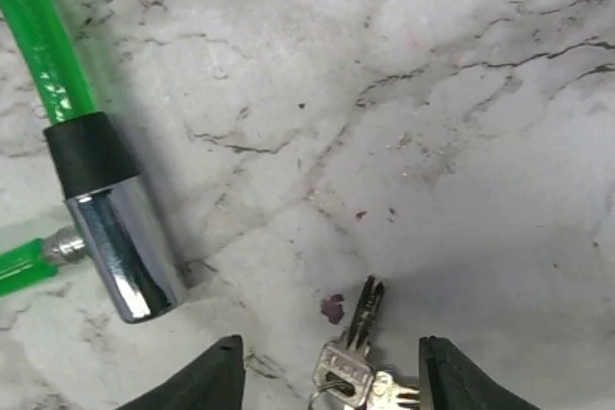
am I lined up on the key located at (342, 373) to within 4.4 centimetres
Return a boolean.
True

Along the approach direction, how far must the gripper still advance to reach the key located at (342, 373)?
Around 1.1 centimetres.

